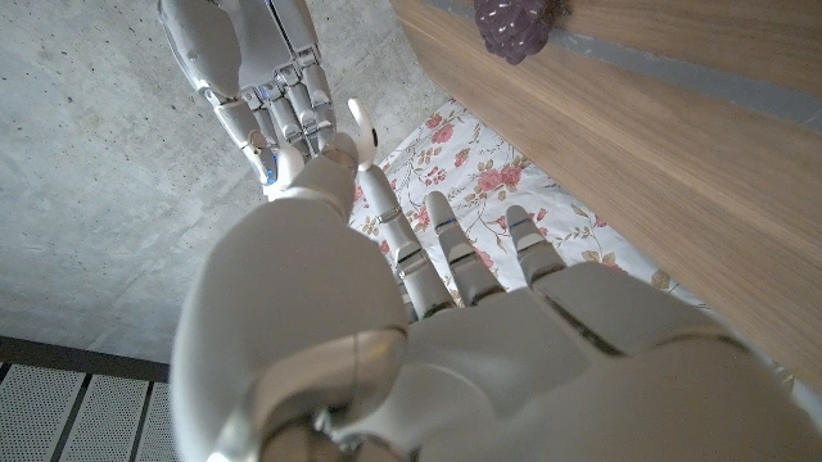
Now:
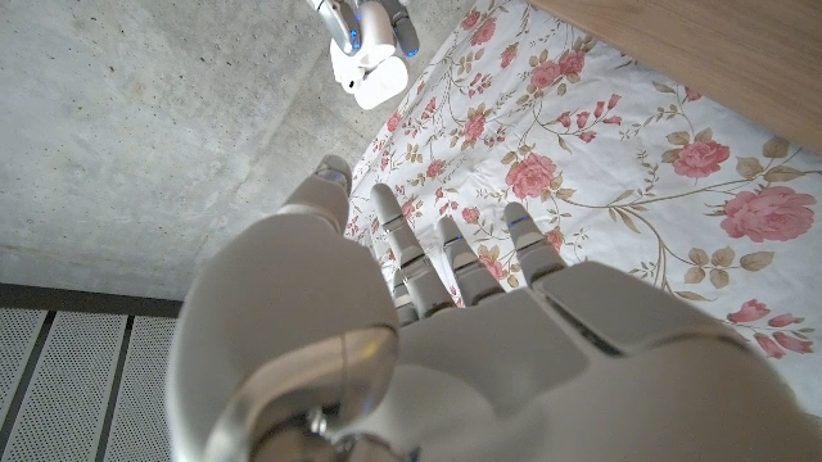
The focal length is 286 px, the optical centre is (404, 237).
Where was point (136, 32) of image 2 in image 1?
[108, 72]
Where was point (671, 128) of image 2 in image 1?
[585, 247]
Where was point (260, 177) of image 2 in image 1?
[211, 225]
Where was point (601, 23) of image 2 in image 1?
[531, 150]
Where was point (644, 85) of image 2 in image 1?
[565, 206]
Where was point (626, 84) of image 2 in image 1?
[551, 202]
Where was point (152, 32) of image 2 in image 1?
[125, 75]
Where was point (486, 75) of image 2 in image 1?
[441, 169]
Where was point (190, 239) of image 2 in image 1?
[114, 279]
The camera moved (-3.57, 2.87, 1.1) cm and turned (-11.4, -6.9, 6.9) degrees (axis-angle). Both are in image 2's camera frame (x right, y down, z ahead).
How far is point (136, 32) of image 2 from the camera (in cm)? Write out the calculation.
Match in image 1: (108, 72)
Lens distortion: small, but non-square pixels can throw off triangulation
Depth ≈ 63.9 cm
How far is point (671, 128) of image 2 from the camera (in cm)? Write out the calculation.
Match in image 1: (585, 247)
Lens distortion: small, but non-square pixels can throw off triangulation
Depth ≈ 39.2 cm
